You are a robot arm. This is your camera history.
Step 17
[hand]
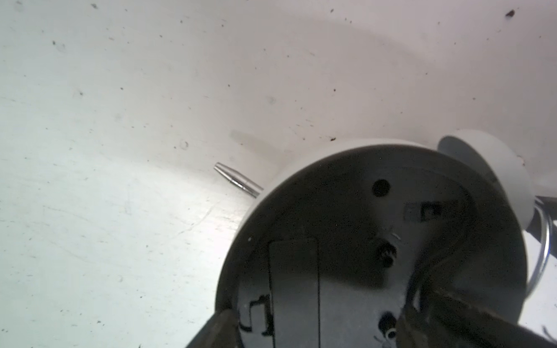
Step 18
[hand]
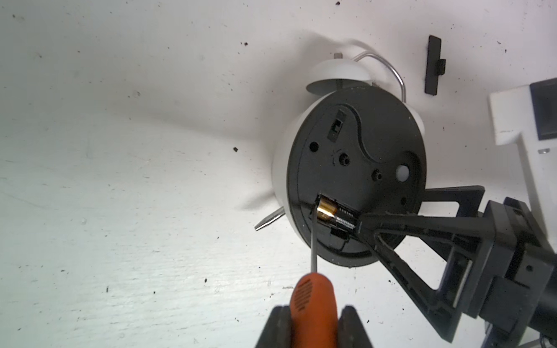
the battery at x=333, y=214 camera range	184 millimetres
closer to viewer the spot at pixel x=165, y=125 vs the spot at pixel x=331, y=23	the spot at pixel x=165, y=125
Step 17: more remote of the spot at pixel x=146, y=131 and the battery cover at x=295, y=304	the spot at pixel x=146, y=131
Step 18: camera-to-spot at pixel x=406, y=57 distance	258 millimetres
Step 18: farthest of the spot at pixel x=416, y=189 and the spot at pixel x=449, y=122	the spot at pixel x=449, y=122
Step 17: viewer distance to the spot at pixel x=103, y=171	140 millimetres
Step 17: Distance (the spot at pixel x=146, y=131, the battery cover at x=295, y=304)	94 millimetres
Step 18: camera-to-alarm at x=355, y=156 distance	189 millimetres
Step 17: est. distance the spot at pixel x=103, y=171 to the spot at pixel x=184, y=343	97 millimetres
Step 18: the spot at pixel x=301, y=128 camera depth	176 millimetres
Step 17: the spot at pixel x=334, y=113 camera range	127 millimetres
